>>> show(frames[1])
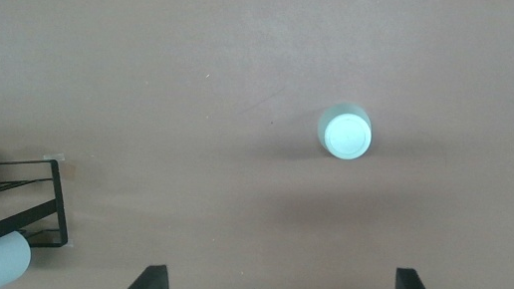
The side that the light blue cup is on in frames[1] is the right.
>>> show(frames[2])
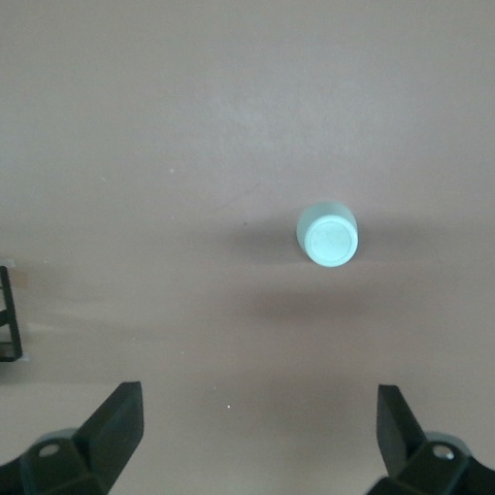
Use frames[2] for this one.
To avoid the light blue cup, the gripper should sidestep left.
